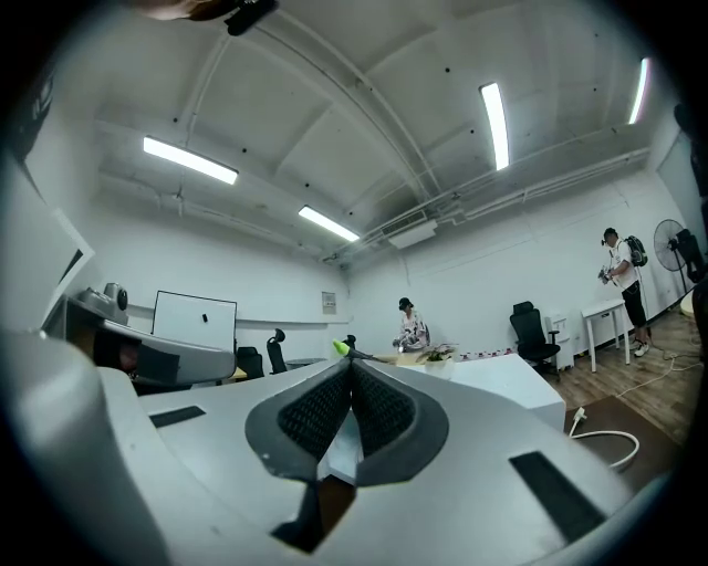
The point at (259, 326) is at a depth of 275.1 centimeters.
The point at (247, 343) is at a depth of 250.3 centimeters.
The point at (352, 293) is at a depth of 454.7 centimeters.
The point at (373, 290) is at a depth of 413.5 centimeters.
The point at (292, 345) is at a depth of 311.7 centimeters.
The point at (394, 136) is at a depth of 193.4 centimeters.
